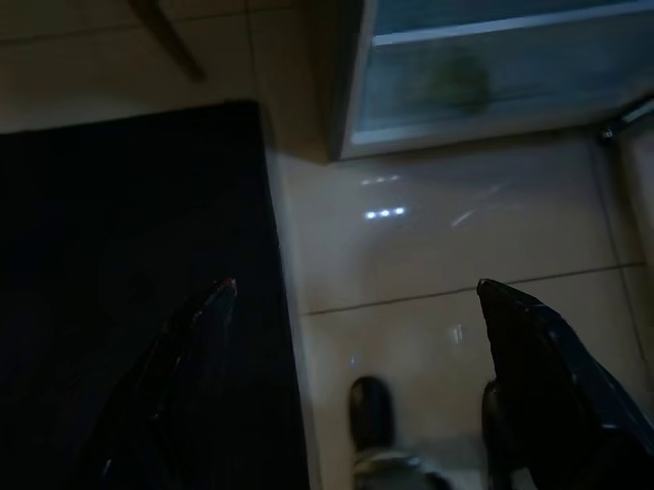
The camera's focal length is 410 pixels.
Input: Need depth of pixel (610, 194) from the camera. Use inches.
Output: ~26.4 inches
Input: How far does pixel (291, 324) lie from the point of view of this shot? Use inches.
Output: ~24.3 inches
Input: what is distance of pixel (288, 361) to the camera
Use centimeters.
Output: ~61.0 centimeters
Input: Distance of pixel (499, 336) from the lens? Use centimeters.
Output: ~9.9 centimeters
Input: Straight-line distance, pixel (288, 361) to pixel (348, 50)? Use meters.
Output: ~0.433 meters
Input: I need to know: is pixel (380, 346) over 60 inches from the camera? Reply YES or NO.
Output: NO
